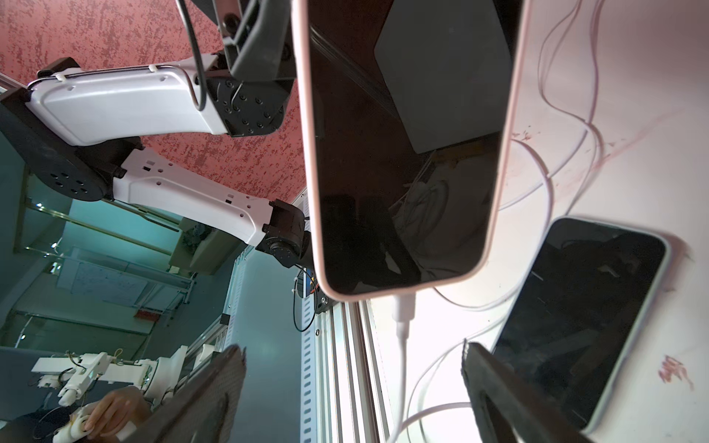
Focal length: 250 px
sideways offset of the black phone at (589, 288) from fingertips: 19 centimetres to the right
fingertips to the black phone at (589, 288) along approach axis: 9 centimetres
